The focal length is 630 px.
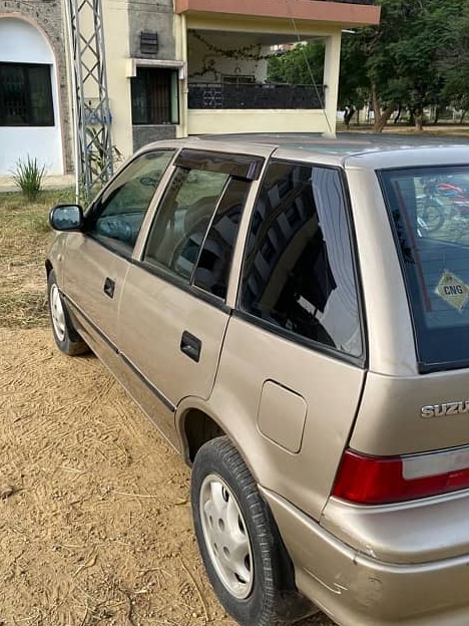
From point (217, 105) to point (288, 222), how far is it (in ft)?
54.8

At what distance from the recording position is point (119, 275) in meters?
3.33

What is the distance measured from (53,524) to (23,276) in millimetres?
4892

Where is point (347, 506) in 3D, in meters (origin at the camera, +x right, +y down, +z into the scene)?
(0.32, 0.54, 1.78)

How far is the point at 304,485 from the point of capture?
189cm

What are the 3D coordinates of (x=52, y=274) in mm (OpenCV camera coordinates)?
(-1381, -292, 4775)

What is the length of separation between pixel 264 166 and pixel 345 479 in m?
1.19

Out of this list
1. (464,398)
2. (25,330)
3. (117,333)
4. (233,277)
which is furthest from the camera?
(25,330)

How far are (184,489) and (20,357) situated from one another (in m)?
2.22

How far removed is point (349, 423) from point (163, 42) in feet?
56.6

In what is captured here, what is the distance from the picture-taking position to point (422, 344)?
1.74m

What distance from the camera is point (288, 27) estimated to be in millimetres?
18127

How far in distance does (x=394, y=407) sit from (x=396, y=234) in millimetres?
516

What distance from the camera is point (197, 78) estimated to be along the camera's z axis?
20.6m

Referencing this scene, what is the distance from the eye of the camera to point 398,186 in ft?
6.41

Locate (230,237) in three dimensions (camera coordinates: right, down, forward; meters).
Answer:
(-0.01, -0.29, 2.43)

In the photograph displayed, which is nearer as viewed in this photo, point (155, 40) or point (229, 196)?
point (229, 196)

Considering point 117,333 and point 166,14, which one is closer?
point 117,333

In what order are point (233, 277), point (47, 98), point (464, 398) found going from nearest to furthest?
1. point (464, 398)
2. point (233, 277)
3. point (47, 98)

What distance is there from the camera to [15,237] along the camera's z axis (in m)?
9.43

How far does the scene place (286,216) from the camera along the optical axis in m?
2.17

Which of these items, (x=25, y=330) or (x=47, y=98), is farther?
(x=47, y=98)

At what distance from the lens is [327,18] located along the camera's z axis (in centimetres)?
1788
